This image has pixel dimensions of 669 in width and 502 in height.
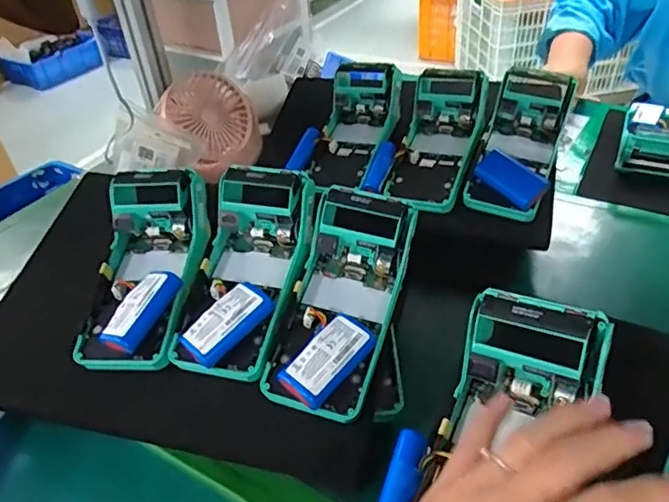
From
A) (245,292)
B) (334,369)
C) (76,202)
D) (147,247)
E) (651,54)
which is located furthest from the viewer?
(651,54)

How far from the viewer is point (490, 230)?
1.855ft

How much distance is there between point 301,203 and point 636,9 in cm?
77.2

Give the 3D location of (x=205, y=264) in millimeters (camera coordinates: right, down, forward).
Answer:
(-106, 11, 448)

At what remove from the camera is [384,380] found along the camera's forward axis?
43.0 cm

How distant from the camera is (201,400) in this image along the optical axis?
0.42 m

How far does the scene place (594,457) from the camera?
239 mm

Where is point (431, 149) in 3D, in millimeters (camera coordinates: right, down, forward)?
(109, -114, 613)

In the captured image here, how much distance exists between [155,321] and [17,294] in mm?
154

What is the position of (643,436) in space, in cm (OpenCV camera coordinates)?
(14.3, 8.6, 25.3)

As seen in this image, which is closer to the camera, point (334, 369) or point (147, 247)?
point (334, 369)

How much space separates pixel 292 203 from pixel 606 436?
0.925ft

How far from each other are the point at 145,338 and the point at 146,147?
280 millimetres

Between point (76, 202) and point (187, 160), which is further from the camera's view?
point (187, 160)

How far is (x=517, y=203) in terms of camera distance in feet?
1.75

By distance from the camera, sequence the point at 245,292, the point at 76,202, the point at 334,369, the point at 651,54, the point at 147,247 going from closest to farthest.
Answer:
the point at 334,369, the point at 245,292, the point at 147,247, the point at 76,202, the point at 651,54

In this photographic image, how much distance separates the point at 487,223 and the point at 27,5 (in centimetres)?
64.4

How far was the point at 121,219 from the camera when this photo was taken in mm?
471

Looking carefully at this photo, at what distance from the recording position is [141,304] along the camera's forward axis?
0.41 meters

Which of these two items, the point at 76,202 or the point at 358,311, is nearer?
the point at 358,311

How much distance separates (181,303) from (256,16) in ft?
2.10

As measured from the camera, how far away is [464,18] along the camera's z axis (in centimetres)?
225.6

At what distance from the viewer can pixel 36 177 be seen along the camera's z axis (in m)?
1.13
